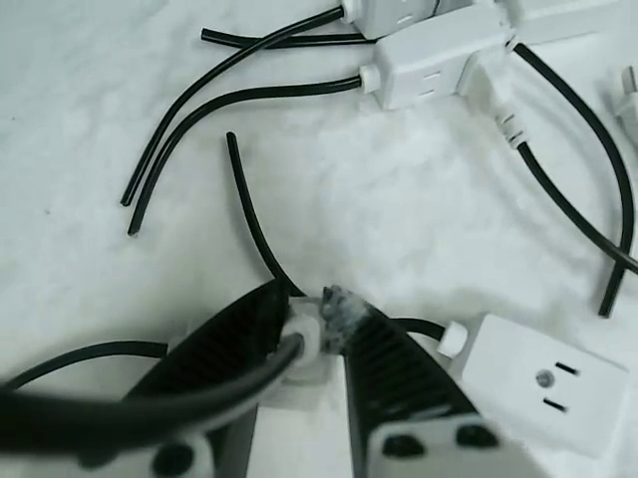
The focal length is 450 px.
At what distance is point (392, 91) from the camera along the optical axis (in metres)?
0.18

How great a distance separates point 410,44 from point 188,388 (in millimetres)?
143

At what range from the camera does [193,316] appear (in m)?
0.17

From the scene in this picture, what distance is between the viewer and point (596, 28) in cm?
20.1

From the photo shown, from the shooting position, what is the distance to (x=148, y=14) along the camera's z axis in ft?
0.70

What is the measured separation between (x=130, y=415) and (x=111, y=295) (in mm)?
105

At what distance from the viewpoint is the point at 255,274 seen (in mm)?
171

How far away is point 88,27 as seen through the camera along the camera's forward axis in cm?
21.3

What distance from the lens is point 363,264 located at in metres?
0.17

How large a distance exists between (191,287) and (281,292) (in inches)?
2.35

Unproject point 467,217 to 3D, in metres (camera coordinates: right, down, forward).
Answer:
(0.055, -0.009, 0.177)

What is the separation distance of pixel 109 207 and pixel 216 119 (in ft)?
0.19

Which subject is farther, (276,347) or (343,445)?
(343,445)

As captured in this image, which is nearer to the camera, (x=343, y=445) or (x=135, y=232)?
(x=343, y=445)

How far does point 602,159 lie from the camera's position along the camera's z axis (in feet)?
0.60

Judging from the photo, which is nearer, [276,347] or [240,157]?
[276,347]

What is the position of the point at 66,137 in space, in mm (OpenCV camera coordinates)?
(-112, -43, 193)

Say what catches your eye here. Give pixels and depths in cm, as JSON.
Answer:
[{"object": "white outlet socket", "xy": [543, 382], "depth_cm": 14.0}, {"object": "small white two-prong plug", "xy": [311, 340], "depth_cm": 12.1}]
